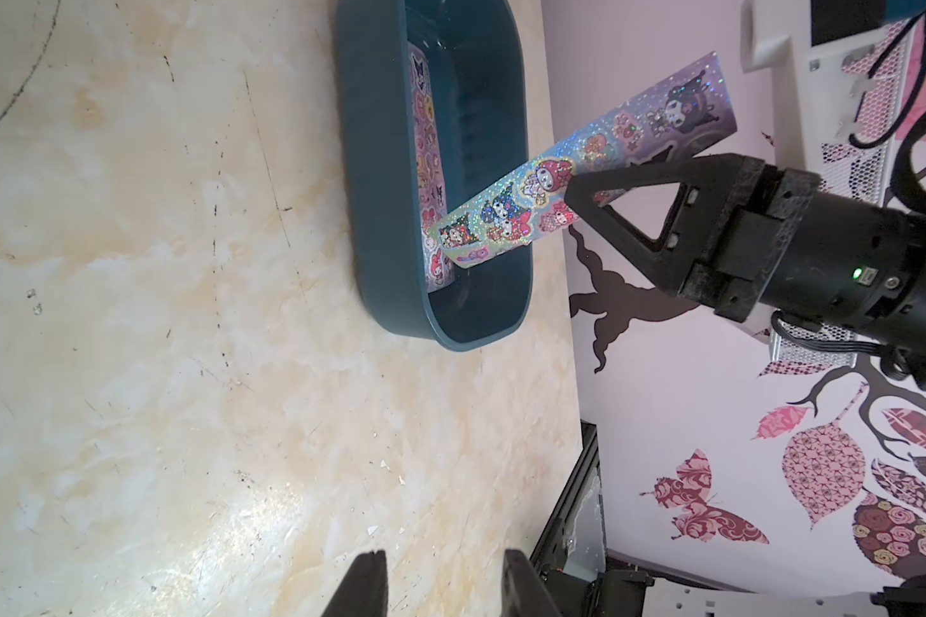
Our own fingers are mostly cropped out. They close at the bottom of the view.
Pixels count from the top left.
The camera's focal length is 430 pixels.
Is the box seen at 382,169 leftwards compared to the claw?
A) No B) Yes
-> B
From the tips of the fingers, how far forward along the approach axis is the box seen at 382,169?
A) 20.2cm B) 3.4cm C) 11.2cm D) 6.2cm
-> A
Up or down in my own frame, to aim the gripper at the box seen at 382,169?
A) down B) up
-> B
